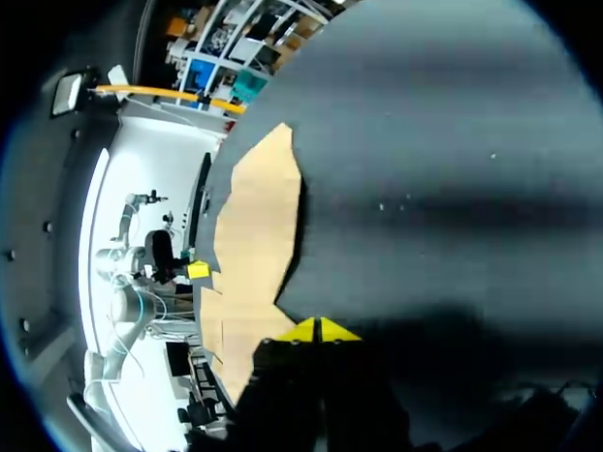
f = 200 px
foreground pick, pixel (x=206, y=153) vs pixel (x=224, y=114): Pixel (x=206, y=153)
foreground pick, pixel (x=397, y=83) vs pixel (x=252, y=141): Pixel (x=397, y=83)
foreground pick, pixel (x=415, y=133) vs pixel (x=287, y=313): Pixel (x=415, y=133)
pixel (x=441, y=240) camera depth: 71 mm
pixel (x=441, y=240) / pixel (x=224, y=114) distance: 3766 mm
estimated 3D distance, pixel (x=397, y=83) to pixel (x=252, y=141): 267 mm
pixel (x=415, y=133) distance from pixel (x=206, y=153): 1577 mm
